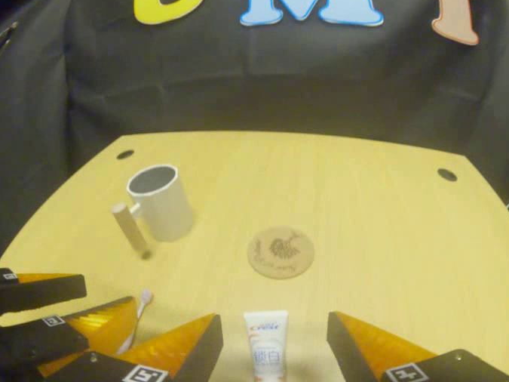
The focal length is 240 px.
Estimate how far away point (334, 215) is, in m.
0.396
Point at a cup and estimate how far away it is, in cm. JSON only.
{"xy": [167, 207], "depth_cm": 31.8}
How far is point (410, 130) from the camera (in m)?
0.614
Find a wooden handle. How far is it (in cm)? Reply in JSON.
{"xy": [121, 211], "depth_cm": 26.3}
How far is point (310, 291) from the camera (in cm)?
28.4
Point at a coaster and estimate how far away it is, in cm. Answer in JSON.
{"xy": [281, 247], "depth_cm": 34.4}
